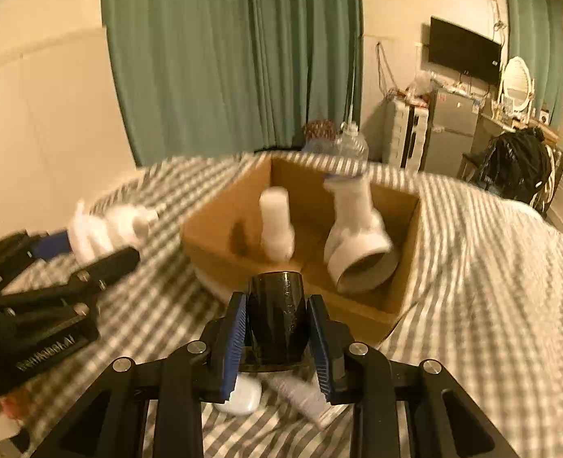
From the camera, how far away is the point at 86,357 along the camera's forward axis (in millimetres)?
182

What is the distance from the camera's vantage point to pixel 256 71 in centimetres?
185.0

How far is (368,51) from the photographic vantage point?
5.225ft

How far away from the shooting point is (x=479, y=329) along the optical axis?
0.195m

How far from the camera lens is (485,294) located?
0.239 m

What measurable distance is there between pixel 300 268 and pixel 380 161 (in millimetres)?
2106

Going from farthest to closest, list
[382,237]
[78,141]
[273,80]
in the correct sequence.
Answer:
[273,80], [78,141], [382,237]

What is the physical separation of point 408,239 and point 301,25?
218.7 centimetres

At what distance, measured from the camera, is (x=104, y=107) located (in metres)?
0.578

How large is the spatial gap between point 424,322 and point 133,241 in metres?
0.302

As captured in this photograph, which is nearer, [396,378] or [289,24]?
[396,378]

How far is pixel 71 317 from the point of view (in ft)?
0.250

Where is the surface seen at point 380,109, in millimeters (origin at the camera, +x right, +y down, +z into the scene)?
(849, -1027, 1857)

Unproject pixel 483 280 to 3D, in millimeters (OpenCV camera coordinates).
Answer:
(286, 70, 264)

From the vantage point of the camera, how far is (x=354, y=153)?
1.553 meters

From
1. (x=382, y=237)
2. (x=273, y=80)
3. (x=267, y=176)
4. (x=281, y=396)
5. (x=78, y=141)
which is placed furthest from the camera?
(x=273, y=80)

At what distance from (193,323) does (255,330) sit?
19.4 centimetres

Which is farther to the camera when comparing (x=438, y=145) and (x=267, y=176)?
(x=438, y=145)

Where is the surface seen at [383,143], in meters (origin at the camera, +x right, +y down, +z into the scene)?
(0.845, -0.705, 1.870)

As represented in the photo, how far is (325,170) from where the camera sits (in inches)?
12.60

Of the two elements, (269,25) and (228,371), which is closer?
(228,371)

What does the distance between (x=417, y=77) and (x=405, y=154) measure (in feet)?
2.398

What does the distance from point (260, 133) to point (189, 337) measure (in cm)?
221.8
